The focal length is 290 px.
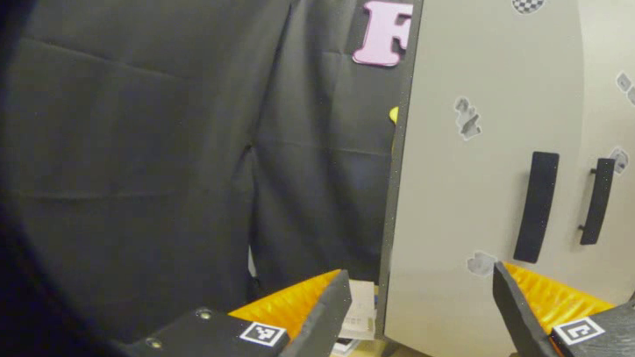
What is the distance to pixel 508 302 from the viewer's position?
94 millimetres

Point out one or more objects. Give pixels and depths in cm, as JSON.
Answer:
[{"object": "tall cabinet", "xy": [518, 161], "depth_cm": 29.7}]

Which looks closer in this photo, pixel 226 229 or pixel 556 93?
pixel 556 93

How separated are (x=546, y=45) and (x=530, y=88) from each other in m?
0.077

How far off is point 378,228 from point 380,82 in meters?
0.613

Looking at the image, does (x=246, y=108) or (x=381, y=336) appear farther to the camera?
(x=246, y=108)

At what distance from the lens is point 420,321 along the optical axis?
459 millimetres

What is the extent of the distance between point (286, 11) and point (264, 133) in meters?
0.628

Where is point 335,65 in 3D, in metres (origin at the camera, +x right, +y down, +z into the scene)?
(0.050, -0.489, 1.003)

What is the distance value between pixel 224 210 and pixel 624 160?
1154mm

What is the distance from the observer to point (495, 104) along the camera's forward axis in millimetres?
308

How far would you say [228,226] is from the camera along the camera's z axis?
1052 millimetres

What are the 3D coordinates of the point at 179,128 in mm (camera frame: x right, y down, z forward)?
(-475, -156, 848)

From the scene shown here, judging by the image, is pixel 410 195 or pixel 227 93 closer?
pixel 410 195

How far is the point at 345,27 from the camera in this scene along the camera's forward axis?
986 millimetres

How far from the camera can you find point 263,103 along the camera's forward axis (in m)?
1.078

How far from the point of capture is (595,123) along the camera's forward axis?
0.841 ft

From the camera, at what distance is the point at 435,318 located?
435 mm
